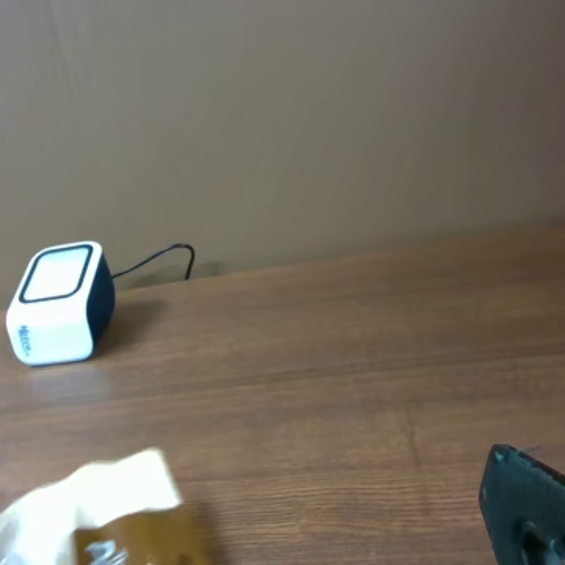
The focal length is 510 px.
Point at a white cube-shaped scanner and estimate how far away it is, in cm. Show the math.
Pixel: (58, 316)
Endpoints: (9, 310), (113, 297)
Size in the image = sqrt((113 - 9)^2 + (310 - 297)^2) = 105 px
True size: about 10.8 cm
Distance = focal length * true size / size in the image = 510 * 10.8 / 105 = 52.5 cm
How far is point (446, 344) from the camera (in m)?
0.423
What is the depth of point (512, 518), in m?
0.085
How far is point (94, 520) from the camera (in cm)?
30.5
